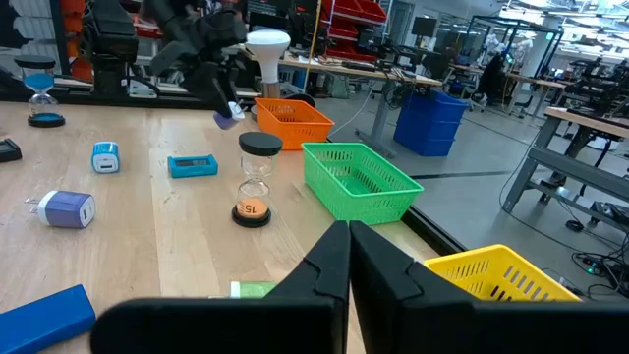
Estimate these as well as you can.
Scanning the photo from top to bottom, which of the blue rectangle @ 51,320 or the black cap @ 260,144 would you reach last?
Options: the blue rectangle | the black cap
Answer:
the blue rectangle
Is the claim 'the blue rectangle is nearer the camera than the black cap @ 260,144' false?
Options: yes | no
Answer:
no
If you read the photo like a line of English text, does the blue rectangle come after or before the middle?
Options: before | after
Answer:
before
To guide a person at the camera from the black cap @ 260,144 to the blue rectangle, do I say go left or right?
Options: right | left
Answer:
left
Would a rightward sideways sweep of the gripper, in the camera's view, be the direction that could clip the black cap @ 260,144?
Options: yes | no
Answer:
no
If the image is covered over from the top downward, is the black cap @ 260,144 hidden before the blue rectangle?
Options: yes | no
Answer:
yes
